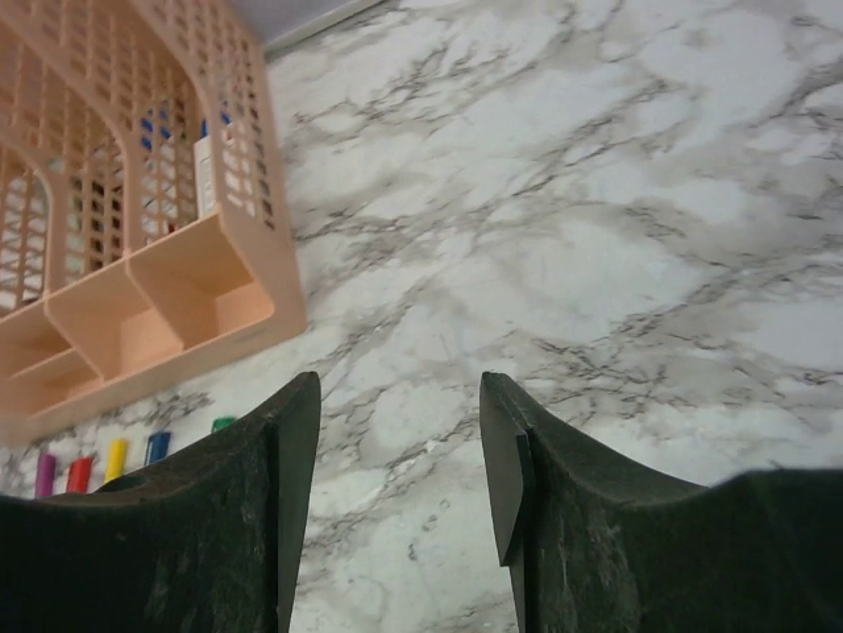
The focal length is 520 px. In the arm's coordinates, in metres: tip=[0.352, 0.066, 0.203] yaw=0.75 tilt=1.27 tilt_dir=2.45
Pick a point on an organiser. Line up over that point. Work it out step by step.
Organiser: at (150, 269)
Spot straight below the gripper: (528, 452)
Error right in the image ≈ -0.247 m
Error up in the image ≈ 0.133 m
Image right, in the arm's axes = (cos(yaw), sin(yaw)) = (cos(0.75), sin(0.75)) = (0.732, 0.682)
Image up, in the arm's axes = (-sin(yaw), cos(yaw)) = (-0.682, 0.732)
Move = error right · image right + error up · image up = -0.247 · (0.732, 0.682) + 0.133 · (-0.682, 0.732) = (-0.272, -0.071) m
Target = tip + move = (0.352, 0.066) + (-0.272, -0.071) = (0.080, -0.005) m
Distance to move = √((-0.272)² + (-0.071)²) = 0.281 m
Already lined up (within 0.02 m)? 0.281 ≥ 0.02, so no
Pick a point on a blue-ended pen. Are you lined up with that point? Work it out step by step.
Blue-ended pen: at (160, 441)
Spot straight below the gripper: (528, 452)
Error right in the image ≈ -0.288 m
Error up in the image ≈ 0.022 m
Image right, in the arm's axes = (cos(yaw), sin(yaw)) = (cos(0.75), sin(0.75)) = (0.732, 0.682)
Image up, in the arm's axes = (-sin(yaw), cos(yaw)) = (-0.682, 0.732)
Move = error right · image right + error up · image up = -0.288 · (0.732, 0.682) + 0.022 · (-0.682, 0.732) = (-0.226, -0.180) m
Target = tip + move = (0.352, 0.066) + (-0.226, -0.180) = (0.126, -0.114) m
Distance to move = √((-0.226)² + (-0.180)²) = 0.289 m
Lined up (within 0.02 m)? 0.289 ≥ 0.02, so no
